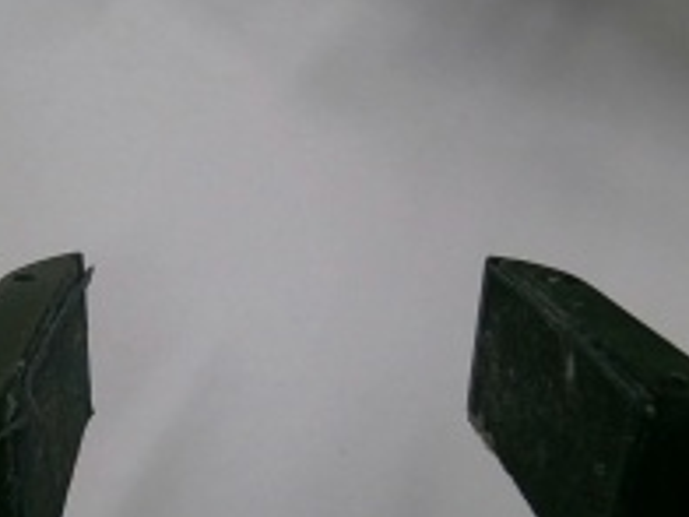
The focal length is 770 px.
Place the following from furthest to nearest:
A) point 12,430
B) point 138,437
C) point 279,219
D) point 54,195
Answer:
point 279,219, point 54,195, point 138,437, point 12,430

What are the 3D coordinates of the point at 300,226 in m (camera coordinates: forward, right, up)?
(0.220, -0.013, 0.009)

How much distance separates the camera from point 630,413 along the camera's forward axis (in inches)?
3.03

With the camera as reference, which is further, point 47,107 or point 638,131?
point 638,131

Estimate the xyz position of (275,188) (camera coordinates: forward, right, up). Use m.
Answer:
(0.223, -0.021, 0.020)

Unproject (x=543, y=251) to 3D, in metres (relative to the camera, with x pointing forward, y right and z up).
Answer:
(0.251, 0.060, 0.002)

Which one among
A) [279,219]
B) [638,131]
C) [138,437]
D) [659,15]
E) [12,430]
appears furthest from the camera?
[659,15]

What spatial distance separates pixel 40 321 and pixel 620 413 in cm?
6.1

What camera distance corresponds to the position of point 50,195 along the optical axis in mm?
193

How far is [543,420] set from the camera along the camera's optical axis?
0.09 m

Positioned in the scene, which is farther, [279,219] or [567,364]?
[279,219]

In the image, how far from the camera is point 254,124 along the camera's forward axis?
232mm

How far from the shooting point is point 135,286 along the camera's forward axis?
0.624 feet

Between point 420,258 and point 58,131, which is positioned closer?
point 58,131

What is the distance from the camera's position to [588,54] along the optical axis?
1.014 ft

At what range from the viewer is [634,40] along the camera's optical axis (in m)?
0.32

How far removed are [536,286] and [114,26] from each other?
0.18 meters

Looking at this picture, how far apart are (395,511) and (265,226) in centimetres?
8.3

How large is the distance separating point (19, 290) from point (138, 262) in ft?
0.35

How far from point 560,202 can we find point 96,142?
15.0 centimetres

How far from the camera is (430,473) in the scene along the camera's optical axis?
197 millimetres

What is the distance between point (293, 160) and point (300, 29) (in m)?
0.06

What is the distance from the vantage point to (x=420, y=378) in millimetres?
210
